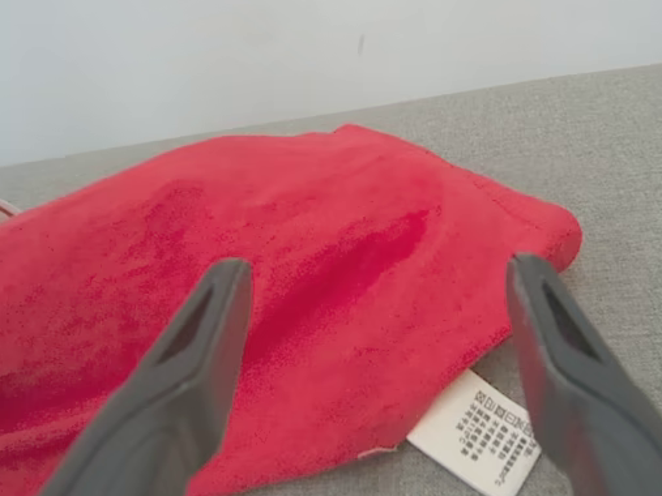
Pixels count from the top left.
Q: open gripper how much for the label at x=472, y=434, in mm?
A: Best guess: 35mm.
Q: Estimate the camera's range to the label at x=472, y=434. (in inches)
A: The label at x=472, y=434 sits about 7.3in away.
